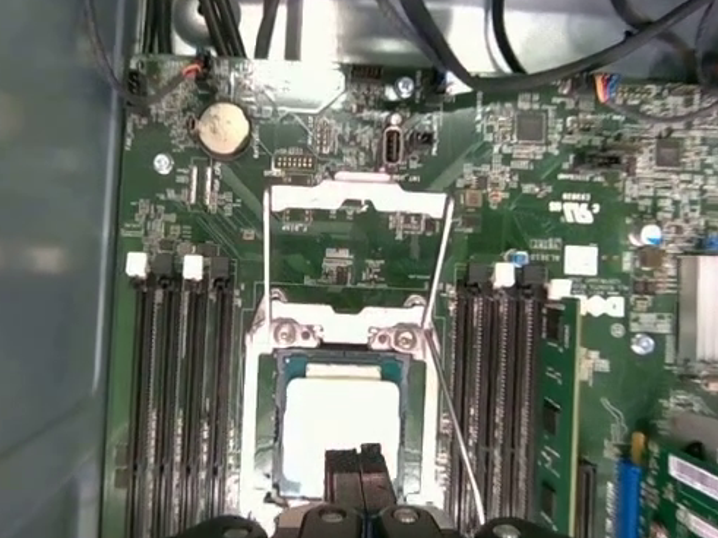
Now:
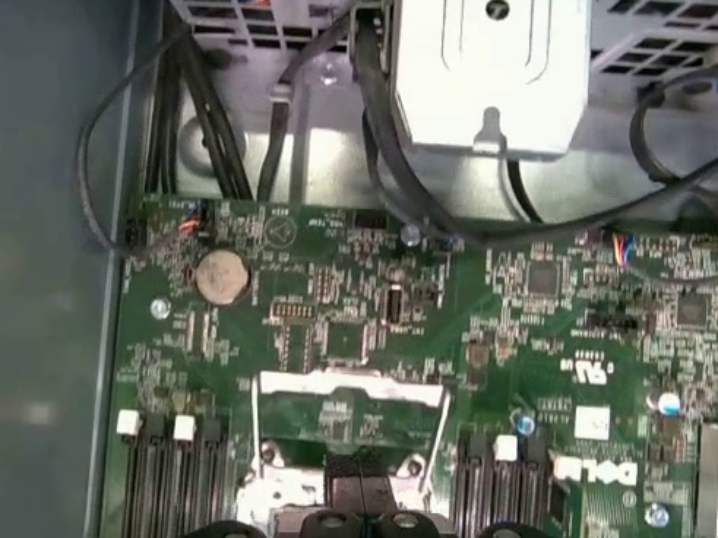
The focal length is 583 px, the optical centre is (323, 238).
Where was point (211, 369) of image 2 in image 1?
[215, 221]
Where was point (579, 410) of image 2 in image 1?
[568, 248]
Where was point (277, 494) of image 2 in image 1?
[285, 335]
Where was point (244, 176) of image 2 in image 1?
[240, 41]
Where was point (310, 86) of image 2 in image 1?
out of view
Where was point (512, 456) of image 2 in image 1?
[509, 282]
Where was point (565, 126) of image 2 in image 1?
out of view
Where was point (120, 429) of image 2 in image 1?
[129, 271]
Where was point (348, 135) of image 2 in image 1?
[340, 1]
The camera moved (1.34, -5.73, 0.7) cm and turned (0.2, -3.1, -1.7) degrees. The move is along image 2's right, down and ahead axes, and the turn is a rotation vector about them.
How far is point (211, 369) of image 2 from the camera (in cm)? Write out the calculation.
Match in image 1: (215, 221)
Lens distortion: small
With the camera's turn undone = (215, 221) rotated by (-0.2, 3.1, 1.7) degrees = (248, 220)
Disparity in y = 220 - 369 = -149 px
Pixels from centre = 220 - 238 = -18 px
Depth = (focal length · move down - pixels from centre · move ahead) / disparity = (583 · (-5.73) - (-18) · 0.7) / (-149) = (-3340.59 - (-12.6)) / (-149) = -3327.99 / (-149) = 22.3 cm
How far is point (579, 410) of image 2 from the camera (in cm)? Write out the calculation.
Match in image 1: (568, 248)
Lens distortion: small
With the camera's turn undone = (568, 248) rotated by (-0.2, 3.1, 1.7) degrees = (606, 258)
Disparity in y = 258 - 410 = -152 px
Pixels from centre = 258 - 238 = 20 px
Depth = (focal length · move down - pixels from centre · move ahead) / disparity = (583 · (-5.73) - 20 · 0.7) / (-152) = (-3340.59 - 14) / (-152) = -3354.59 / (-152) = 22.1 cm
